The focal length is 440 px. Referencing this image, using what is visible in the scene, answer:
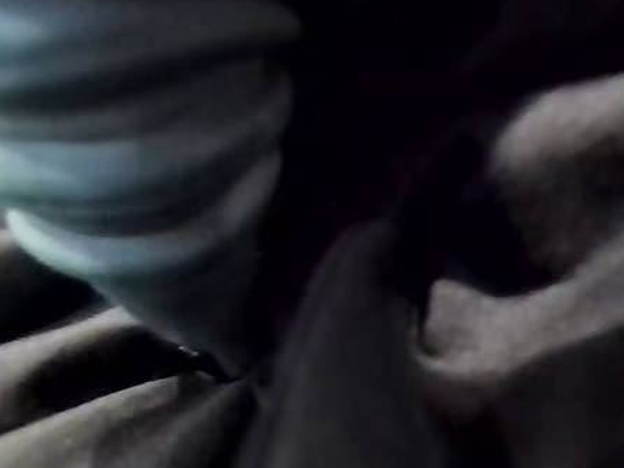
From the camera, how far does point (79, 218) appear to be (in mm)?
80

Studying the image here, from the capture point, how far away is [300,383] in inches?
2.92

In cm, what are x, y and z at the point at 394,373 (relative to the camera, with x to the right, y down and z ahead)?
(1.5, 2.5, 7.8)

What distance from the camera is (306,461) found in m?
0.065

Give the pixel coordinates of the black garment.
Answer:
(544, 361)

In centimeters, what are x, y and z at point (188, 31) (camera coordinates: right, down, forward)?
(-1.7, -2.8, 6.8)

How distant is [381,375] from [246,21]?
60 mm

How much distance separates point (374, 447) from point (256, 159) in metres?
0.051

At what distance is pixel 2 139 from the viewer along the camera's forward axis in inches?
2.78

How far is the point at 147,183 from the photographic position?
0.210 ft

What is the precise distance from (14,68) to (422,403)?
0.256 ft

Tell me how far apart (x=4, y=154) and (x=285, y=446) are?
60 mm

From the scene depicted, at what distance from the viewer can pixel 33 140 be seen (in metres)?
0.073

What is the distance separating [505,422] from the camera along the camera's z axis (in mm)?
72

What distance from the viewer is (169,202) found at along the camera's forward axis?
0.066m
